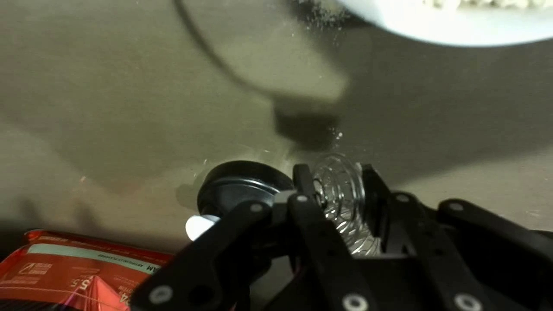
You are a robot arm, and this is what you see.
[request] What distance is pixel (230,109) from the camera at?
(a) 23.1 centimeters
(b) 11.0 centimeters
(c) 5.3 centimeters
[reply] (a)
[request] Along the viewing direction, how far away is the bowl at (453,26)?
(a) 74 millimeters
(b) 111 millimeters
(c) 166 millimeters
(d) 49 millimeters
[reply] (b)
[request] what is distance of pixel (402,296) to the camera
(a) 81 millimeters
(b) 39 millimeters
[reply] (a)
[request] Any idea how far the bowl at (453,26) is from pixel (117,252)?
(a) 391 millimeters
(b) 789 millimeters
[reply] (a)
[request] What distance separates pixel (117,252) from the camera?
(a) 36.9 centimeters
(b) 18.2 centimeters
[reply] (a)
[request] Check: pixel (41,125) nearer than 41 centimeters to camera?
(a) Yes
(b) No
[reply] (a)
